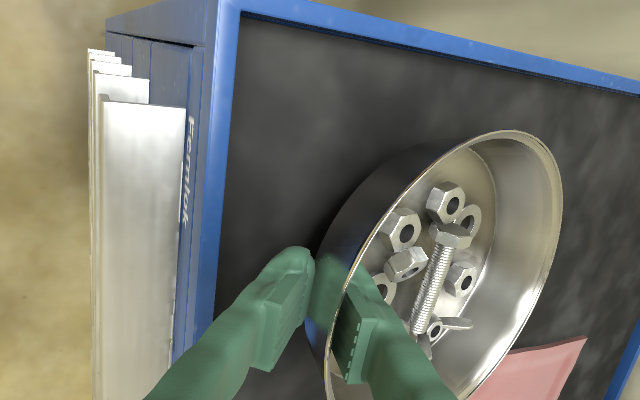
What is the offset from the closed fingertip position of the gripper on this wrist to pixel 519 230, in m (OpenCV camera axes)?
(0.111, -0.018, 0.058)

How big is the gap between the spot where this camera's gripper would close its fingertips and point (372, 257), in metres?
0.03

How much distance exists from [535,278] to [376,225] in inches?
5.56

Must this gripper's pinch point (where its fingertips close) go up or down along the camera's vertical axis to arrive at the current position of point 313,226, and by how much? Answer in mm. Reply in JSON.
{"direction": "up", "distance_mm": 22}

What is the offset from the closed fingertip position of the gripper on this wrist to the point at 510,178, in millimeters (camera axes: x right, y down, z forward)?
(98, -46, 41)

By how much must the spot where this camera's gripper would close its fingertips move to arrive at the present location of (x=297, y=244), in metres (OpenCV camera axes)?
(-0.009, -0.014, 0.029)

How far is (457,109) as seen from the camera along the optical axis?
22.1cm

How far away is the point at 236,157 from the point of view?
0.570ft

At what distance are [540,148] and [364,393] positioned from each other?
0.14 meters

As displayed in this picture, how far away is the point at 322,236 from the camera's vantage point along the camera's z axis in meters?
0.21

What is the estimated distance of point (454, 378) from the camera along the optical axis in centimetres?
23.0

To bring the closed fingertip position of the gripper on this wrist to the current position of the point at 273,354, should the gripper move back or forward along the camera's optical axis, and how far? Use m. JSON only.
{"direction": "back", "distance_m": 0.038}

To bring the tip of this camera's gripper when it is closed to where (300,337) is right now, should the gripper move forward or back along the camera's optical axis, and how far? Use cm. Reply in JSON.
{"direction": "forward", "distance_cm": 5.1}

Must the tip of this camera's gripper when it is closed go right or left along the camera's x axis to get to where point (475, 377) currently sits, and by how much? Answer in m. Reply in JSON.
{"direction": "right", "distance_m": 0.086}

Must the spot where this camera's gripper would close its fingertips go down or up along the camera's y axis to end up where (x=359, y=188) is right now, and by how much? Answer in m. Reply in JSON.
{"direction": "up", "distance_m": 0.039}

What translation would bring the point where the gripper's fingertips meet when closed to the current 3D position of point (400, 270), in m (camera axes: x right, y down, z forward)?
(0.036, -0.005, 0.005)

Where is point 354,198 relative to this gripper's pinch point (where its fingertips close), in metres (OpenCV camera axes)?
(0.015, -0.035, -0.010)

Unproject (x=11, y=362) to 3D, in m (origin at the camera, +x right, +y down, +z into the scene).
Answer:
(-0.795, 0.419, 1.094)

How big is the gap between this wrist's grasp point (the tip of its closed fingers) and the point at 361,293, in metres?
0.03

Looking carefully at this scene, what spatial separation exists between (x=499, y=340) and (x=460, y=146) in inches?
5.54
